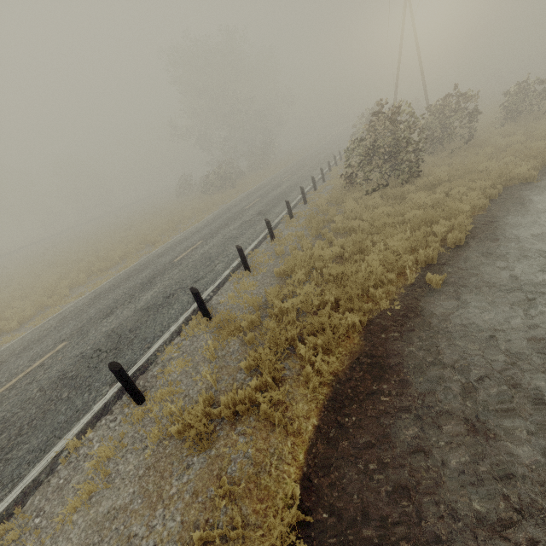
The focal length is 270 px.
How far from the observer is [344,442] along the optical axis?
3.92 m

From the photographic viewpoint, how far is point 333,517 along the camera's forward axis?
3.22 m

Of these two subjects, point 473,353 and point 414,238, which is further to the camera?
point 414,238

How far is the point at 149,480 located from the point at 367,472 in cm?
312

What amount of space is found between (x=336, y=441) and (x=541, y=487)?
223cm

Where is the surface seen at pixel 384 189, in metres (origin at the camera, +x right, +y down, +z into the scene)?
(4.95, -3.70, 12.15)

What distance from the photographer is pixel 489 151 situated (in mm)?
12609

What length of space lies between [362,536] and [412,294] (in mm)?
4629

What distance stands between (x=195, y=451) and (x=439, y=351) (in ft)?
14.4

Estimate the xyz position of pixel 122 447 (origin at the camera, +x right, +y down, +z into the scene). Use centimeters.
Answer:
(-257, 297, 465)

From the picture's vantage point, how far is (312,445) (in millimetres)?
3988

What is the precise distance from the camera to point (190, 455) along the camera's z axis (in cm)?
420

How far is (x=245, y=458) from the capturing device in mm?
3953

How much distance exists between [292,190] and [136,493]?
705 inches

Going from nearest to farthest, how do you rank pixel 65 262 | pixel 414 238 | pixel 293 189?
pixel 414 238 → pixel 293 189 → pixel 65 262

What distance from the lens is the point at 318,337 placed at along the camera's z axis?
5.18 meters

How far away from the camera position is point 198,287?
30.1 ft

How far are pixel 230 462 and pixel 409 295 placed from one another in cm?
495

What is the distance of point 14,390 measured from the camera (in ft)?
22.2

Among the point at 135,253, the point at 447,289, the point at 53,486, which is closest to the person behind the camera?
the point at 53,486

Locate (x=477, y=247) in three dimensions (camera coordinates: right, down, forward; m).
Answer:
(5.39, -0.66, 7.21)

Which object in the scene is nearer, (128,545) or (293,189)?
(128,545)

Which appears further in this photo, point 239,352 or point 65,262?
point 65,262
